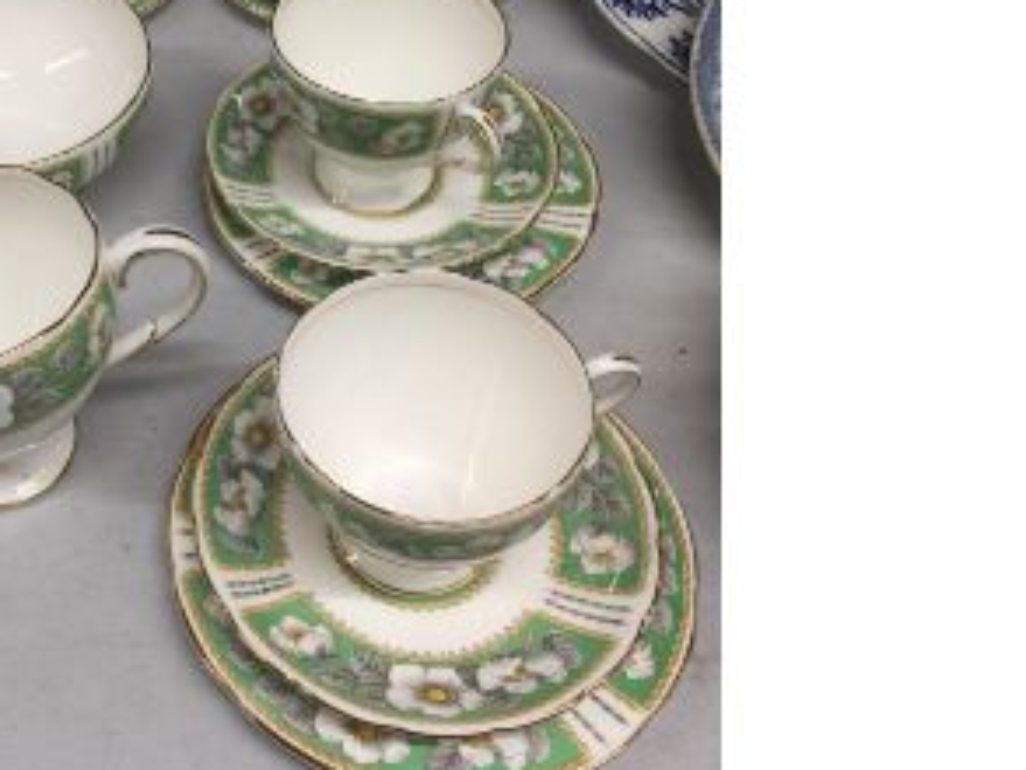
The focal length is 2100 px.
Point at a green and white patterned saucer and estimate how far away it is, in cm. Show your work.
Position in the image: (449, 757)
Opposite edges: (204, 666), (667, 687)
Apparent size = sqrt((667 - 204)^2 + (687 - 666)^2) = 463 px
Real size ≈ 14.2 cm
Distance from the camera = focal length * real size / apparent size = 2100 * 14.2 / 463 = 64.4 cm
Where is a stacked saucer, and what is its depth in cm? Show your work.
Position in the image: (400, 621)
Opposite edges: (211, 411), (646, 719)
Apparent size = sqrt((646 - 211)^2 + (719 - 411)^2) = 533 px
Real size ≈ 16.9 cm
Distance from the camera = focal length * real size / apparent size = 2100 * 16.9 / 533 = 66.6 cm
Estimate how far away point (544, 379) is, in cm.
69.3
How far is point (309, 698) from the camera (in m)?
0.652
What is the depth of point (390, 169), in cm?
77.0
